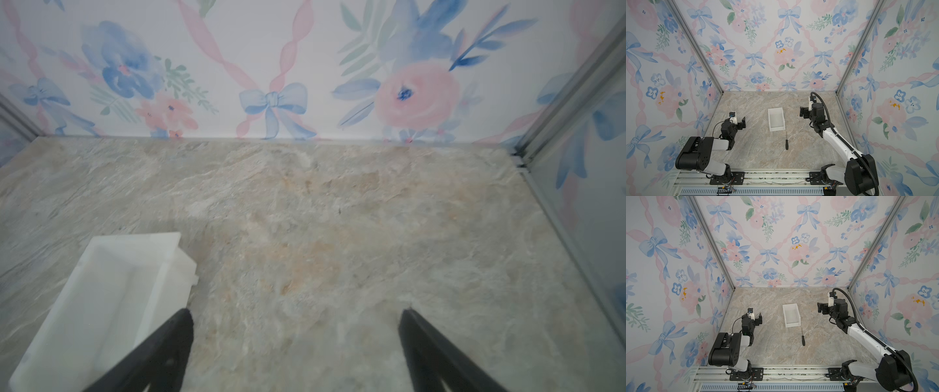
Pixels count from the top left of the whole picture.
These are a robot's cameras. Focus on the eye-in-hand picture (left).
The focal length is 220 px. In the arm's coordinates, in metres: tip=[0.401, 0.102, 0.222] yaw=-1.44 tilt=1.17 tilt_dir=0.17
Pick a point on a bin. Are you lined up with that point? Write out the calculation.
Bin: pixel (102, 288)
Going straight down, the gripper lands at: (319, 367)
Offset right in the picture: about -0.279 m
Offset up in the picture: about 0.073 m
Picture right, in the arm's axes = (cos(yaw), sin(yaw)) = (cos(-1.44), sin(-1.44)) = (0.130, -0.991)
Picture up, in the arm's axes = (-sin(yaw), cos(yaw)) = (0.991, 0.130)
Move = offset right * picture right + offset up * picture up = -0.279 * (0.130, -0.991) + 0.073 * (0.991, 0.130) = (0.036, 0.286) m
New position = tip + move = (0.401, 0.102) + (0.036, 0.286) = (0.437, 0.388) m
Distance to move = sqrt(0.036^2 + 0.286^2) = 0.288 m
Lined up (within 0.02 m)? 0.288 >= 0.02, so no
